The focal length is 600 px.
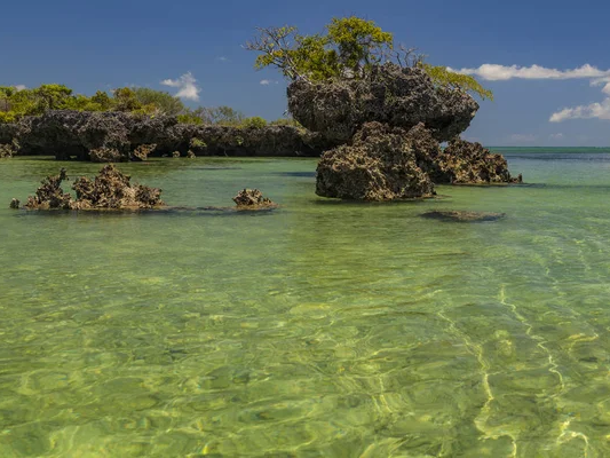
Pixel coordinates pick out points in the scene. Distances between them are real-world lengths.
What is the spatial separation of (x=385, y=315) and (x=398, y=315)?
110 mm

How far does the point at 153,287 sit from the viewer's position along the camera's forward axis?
556 centimetres

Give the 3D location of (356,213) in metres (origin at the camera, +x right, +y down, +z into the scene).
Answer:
(1.02, -0.31, 11.86)

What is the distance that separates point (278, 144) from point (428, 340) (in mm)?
50042

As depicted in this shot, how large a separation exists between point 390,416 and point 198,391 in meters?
1.08

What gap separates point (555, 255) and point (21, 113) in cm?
5172

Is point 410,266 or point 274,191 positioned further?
point 274,191

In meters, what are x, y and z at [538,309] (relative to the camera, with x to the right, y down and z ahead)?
(1.91, 0.66, 4.93)

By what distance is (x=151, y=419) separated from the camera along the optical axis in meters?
3.02

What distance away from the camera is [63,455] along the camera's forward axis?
2699 millimetres

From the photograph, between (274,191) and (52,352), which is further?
(274,191)

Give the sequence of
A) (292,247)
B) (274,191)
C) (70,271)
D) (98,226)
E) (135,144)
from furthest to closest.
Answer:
1. (135,144)
2. (274,191)
3. (98,226)
4. (292,247)
5. (70,271)

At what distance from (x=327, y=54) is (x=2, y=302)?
2366 centimetres

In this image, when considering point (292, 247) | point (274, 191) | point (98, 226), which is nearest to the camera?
point (292, 247)

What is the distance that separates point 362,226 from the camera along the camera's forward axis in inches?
392

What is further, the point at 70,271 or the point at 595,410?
the point at 70,271

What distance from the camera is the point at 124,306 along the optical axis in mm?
4941

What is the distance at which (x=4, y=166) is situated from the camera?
2909 cm

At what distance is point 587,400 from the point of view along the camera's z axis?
3.28 meters

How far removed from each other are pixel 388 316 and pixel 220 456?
2.31 m

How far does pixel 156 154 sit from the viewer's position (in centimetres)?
4769

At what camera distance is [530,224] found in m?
10.1

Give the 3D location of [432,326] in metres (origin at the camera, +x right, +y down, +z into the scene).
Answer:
(0.95, 0.73, 4.48)
